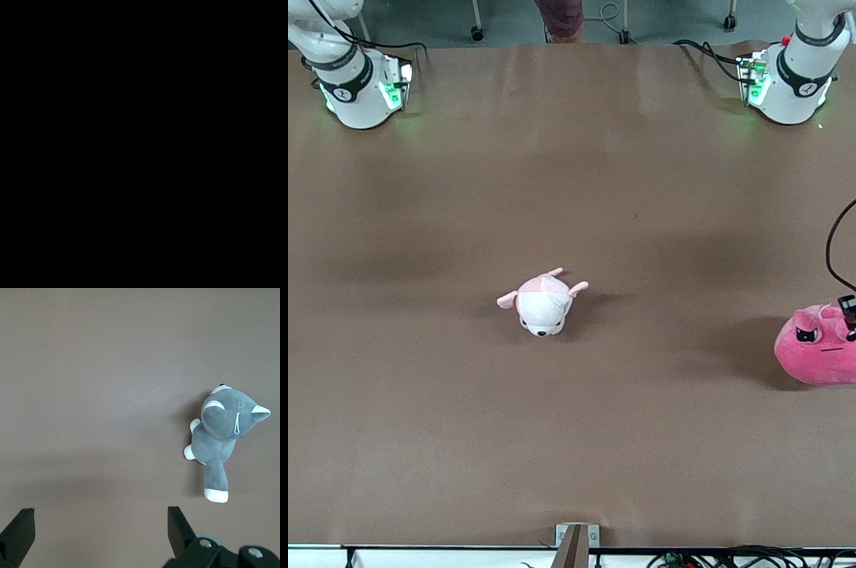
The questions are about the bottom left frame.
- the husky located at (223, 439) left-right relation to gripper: right
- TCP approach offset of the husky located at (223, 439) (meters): 0.34
